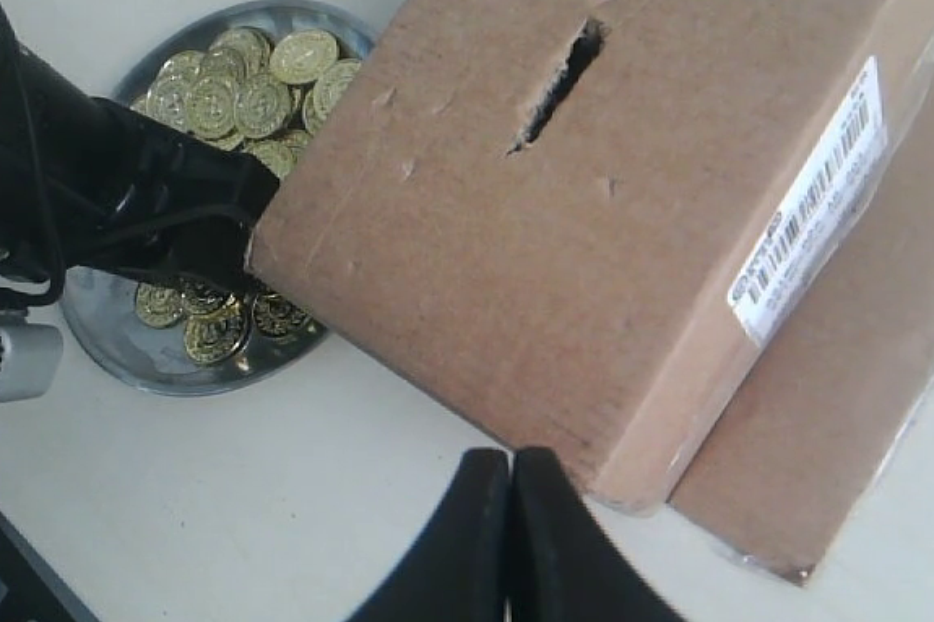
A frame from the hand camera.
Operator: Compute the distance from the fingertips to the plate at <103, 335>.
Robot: 32.3cm
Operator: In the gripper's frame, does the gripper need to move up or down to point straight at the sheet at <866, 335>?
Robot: down
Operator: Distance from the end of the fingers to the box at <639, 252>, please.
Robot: 10.0cm
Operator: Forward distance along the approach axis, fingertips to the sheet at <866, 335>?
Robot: 15.4cm
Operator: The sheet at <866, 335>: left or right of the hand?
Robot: right
